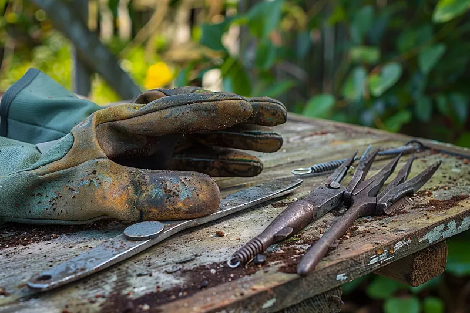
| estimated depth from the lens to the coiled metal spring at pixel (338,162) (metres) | 0.721 |
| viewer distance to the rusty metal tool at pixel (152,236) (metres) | 0.532 |
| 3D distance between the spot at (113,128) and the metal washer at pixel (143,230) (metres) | 0.102 |
